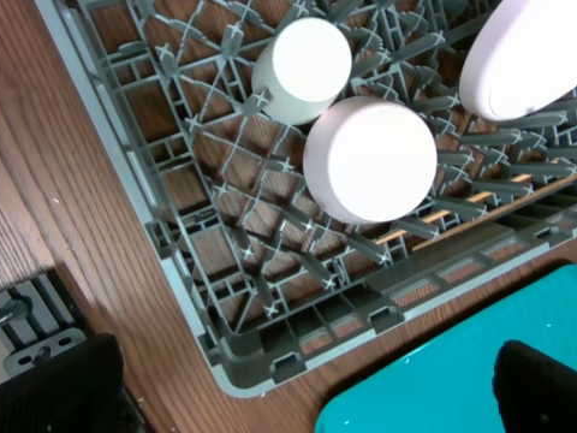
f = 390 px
Input: Work out how far the spot at (155, 18) is from the camera's viewpoint.
A. 66.9 cm
B. 34.8 cm
Output: B. 34.8 cm
Input: please estimate depth for the spot at (219, 117)
A. 52.8 cm
B. 36.7 cm
C. 75.9 cm
D. 25.6 cm
Output: B. 36.7 cm
Input: Determine whether the spot at (316, 98) or the spot at (120, 326) is closer to the camera.
A. the spot at (316, 98)
B. the spot at (120, 326)
Output: A. the spot at (316, 98)
Input: How far is the spot at (120, 326) away from the spot at (316, 98)?
A. 29.1 cm
B. 53.5 cm
C. 98.6 cm
Output: A. 29.1 cm
Input: Next, the distance between the spot at (77, 181) and the spot at (273, 34).
A. 47.1 cm
B. 22.5 cm
Output: B. 22.5 cm
